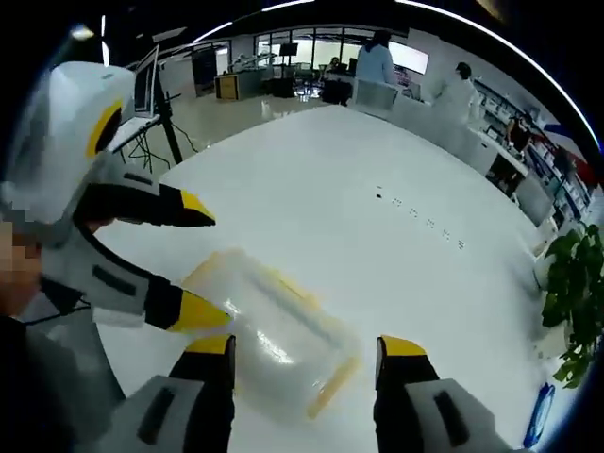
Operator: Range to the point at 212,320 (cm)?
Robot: 12.0cm.
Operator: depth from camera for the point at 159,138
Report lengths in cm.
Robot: 223.7cm.
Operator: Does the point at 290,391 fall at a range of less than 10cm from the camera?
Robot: No.
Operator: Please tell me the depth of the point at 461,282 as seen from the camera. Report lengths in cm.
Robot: 26.8cm.
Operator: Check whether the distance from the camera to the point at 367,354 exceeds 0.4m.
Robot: No.
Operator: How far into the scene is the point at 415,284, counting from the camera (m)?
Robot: 0.269m.
